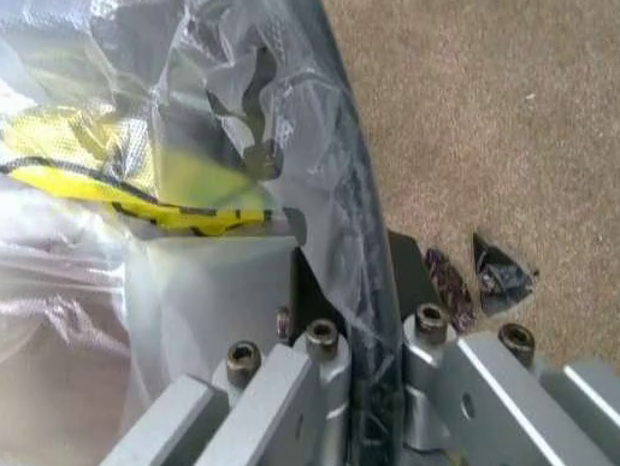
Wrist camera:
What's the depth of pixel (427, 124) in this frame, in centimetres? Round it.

42 centimetres.

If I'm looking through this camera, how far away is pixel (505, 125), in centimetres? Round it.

39 centimetres.

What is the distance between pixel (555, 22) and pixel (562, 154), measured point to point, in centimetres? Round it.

10 centimetres.

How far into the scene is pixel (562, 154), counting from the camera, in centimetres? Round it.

37 centimetres.

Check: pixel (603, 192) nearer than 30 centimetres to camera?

No.

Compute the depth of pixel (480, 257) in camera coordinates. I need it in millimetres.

386 millimetres.

